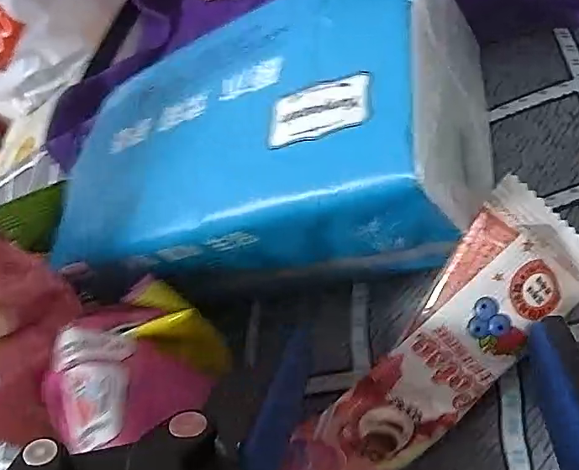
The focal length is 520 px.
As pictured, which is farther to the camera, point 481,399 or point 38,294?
point 38,294

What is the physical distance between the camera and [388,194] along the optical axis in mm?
104

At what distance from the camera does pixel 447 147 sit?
0.372ft

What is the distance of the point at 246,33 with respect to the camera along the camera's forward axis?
0.15 metres

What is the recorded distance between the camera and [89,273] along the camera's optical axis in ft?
0.57

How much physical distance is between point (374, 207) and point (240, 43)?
78 mm

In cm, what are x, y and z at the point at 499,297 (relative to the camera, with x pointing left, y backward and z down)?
(-4.6, -10.8, 1.5)

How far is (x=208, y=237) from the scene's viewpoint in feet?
0.44

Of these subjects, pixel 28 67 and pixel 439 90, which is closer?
pixel 439 90

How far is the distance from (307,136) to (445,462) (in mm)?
89

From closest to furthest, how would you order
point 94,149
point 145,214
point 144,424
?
1. point 144,424
2. point 145,214
3. point 94,149

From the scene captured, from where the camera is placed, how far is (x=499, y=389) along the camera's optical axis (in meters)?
0.12

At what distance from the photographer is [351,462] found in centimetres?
10.8

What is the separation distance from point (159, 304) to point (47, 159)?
29.3cm

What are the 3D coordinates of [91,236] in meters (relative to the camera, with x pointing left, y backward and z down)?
(0.069, -0.170, 0.001)

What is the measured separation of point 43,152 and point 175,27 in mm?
153

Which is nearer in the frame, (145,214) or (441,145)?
(441,145)

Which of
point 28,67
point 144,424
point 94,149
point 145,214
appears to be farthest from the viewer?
point 28,67

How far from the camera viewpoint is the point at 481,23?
158mm

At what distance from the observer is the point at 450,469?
0.390 feet

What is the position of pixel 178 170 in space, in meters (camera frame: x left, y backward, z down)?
(0.032, -0.146, -0.018)

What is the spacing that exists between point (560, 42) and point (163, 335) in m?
0.15

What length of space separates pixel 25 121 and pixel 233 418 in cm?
55.5
